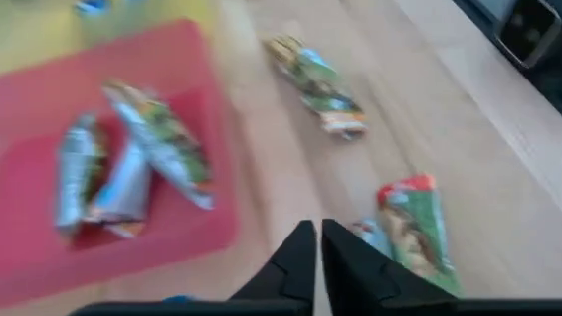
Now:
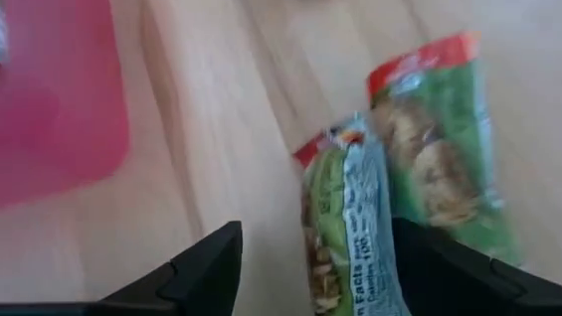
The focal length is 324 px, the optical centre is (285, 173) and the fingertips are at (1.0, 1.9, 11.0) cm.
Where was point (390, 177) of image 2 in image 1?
[391, 249]
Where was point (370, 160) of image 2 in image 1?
[374, 241]
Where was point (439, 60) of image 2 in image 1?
[415, 189]
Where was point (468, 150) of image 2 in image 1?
[433, 237]
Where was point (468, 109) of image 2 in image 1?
[431, 215]
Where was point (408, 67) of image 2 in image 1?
[398, 191]
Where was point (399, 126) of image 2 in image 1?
[394, 221]
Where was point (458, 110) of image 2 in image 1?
[425, 215]
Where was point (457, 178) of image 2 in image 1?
[426, 251]
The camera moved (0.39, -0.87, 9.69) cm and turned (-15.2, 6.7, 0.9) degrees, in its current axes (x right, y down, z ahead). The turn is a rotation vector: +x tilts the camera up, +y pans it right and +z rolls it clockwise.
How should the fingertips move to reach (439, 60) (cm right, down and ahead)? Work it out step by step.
Match in image 1: (415, 189)
Lens distortion: small
With the camera's turn undone = (415, 189) rotated by (15.2, -6.7, -0.9) degrees = (375, 101)
Parallax in x = 375 - 439 = -64 px
Pixels from centre = 375 - 285 = 90 px
Depth = (focal length · move right - pixels from centre · move ahead) / parallax = (324 · 0.39 - 90 · 9.69) / (-64) = (126.36 - 872.1) / (-64) = -745.74 / (-64) = 11.7 cm
Right of the camera = (x - centre x) · depth / focal length = (439 - 285) · 11.7 / 324 = 5.6 cm
Down from the camera = (y - centre y) · depth / focal length = (60 - 173) · 11.7 / 324 = -4.1 cm
Offset = (right, down, depth) - fingertips = (5.6, -4.1, 11.7) - (1.0, 1.9, 11.0) = (4.6, -6.0, 0.7) cm
Between the fingers? no
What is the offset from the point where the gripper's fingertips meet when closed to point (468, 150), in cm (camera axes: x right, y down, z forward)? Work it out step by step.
Match in image 1: (433, 237)
Lens distortion: small
With the camera's turn undone = (433, 237) rotated by (15.2, -6.7, -0.9) degrees = (388, 147)
Parallax in x = 388 - 468 = -80 px
Pixels from centre = 388 - 285 = 103 px
Depth = (focal length · move right - pixels from centre · move ahead) / parallax = (324 · 0.39 - 103 · 9.69) / (-80) = (126.36 - 998.07) / (-80) = -871.71 / (-80) = 10.9 cm
Right of the camera = (x - centre x) · depth / focal length = (468 - 285) · 10.9 / 324 = 6.2 cm
Down from the camera = (y - centre y) · depth / focal length = (150 - 173) · 10.9 / 324 = -0.8 cm
Offset = (right, down, depth) - fingertips = (6.2, -0.8, 10.9) - (1.0, 1.9, 11.0) = (5.2, -2.7, -0.1) cm
Between the fingers? no
